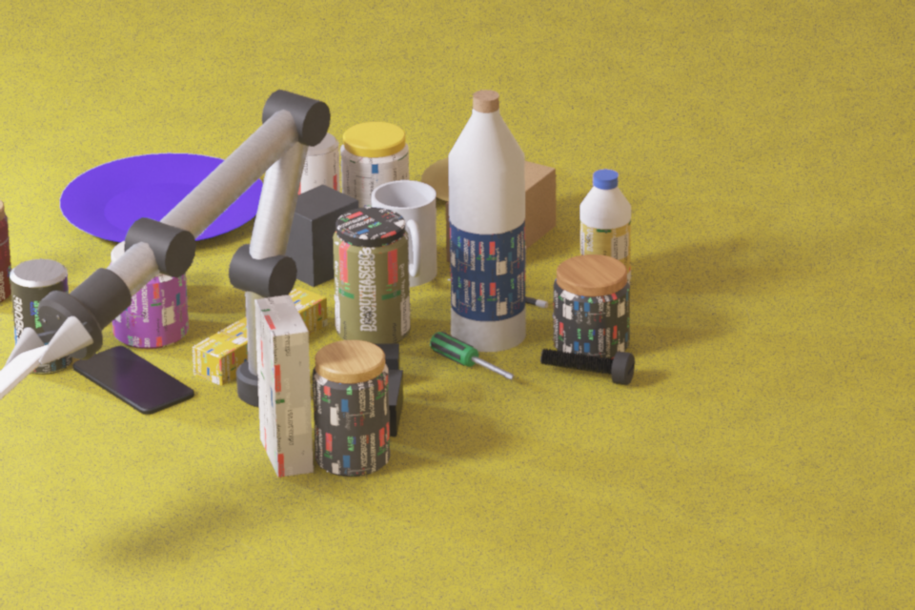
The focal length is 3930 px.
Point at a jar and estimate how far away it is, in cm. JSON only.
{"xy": [592, 306], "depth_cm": 455.2}
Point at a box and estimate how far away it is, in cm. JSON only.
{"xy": [284, 385], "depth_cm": 431.5}
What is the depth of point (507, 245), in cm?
456.1
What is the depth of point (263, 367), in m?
4.363
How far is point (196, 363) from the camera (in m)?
4.567
